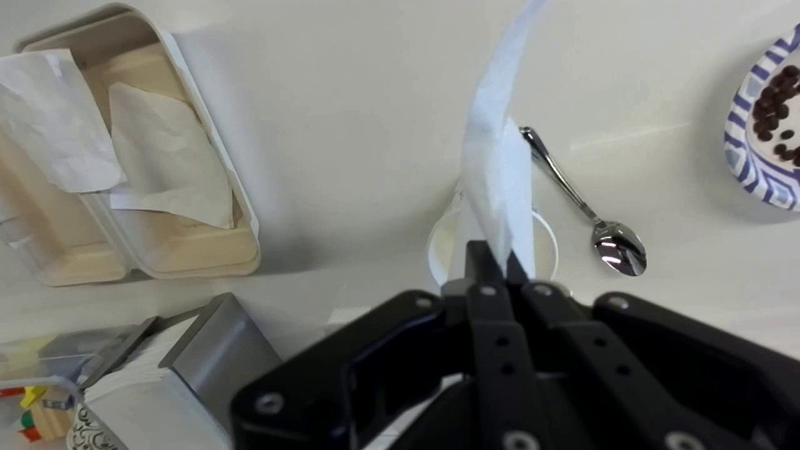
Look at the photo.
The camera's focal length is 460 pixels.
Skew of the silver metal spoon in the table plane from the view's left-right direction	40 deg
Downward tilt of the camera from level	59 deg
